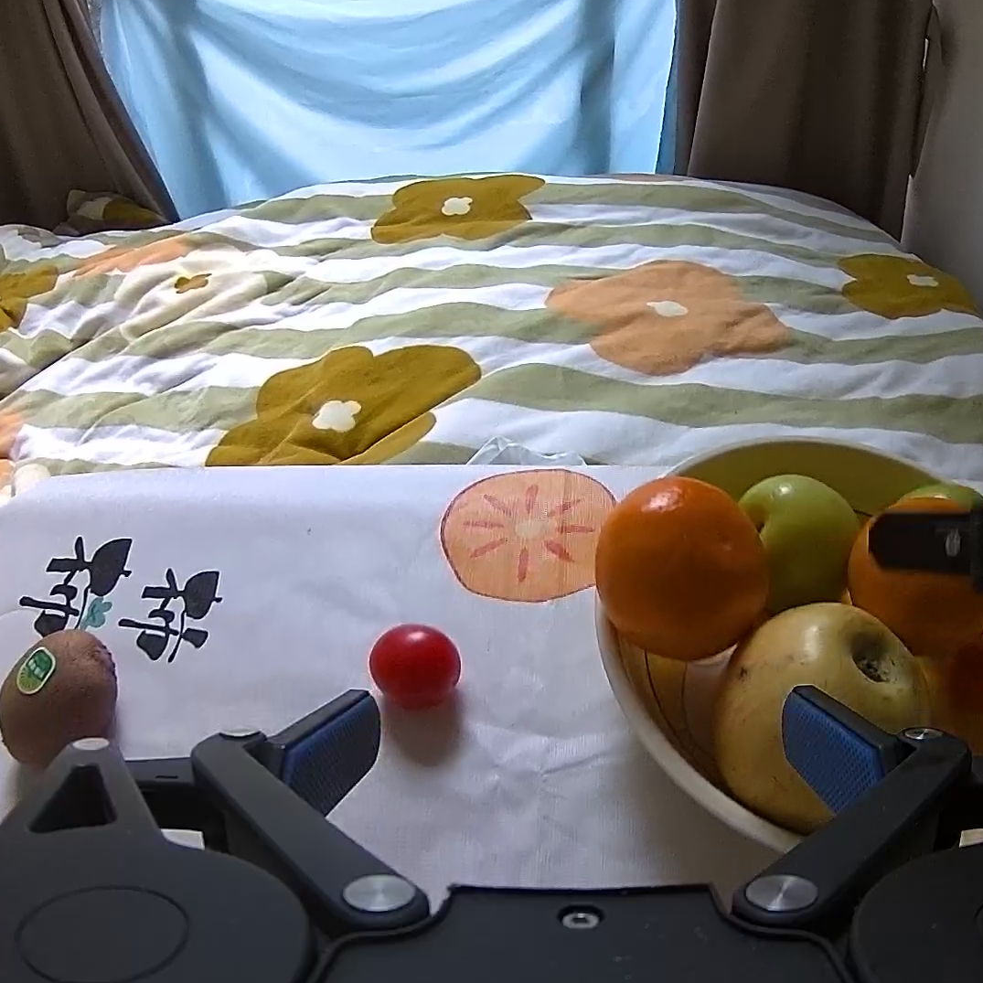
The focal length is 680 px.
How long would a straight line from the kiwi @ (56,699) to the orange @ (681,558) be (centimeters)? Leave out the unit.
24.4

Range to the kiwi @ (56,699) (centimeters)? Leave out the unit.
20.4

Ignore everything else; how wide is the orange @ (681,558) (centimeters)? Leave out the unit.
5.6

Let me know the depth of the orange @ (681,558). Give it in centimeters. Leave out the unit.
21.1

